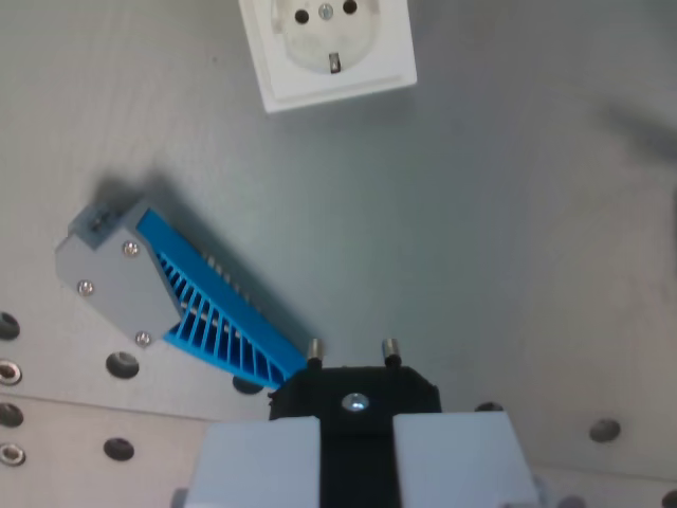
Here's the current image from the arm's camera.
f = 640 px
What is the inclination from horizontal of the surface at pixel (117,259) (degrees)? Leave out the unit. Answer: 1
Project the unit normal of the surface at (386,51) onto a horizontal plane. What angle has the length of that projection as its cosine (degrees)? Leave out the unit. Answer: 86
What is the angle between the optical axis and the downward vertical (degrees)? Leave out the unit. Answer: 26
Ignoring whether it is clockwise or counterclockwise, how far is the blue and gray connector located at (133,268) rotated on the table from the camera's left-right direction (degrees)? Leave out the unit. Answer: 51
